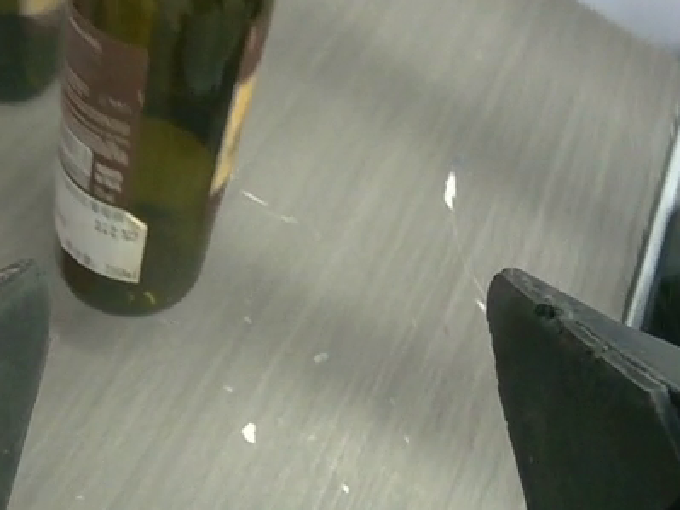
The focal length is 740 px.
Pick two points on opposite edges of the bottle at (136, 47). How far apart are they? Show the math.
Real span ≈ 6.9 cm
Endpoints: (64, 39), (258, 62)
Span in pixels = sqrt((258 - 64)^2 + (62 - 39)^2) = 195 px
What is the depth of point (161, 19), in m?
0.235
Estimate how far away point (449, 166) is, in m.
0.556
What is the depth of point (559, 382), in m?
0.109
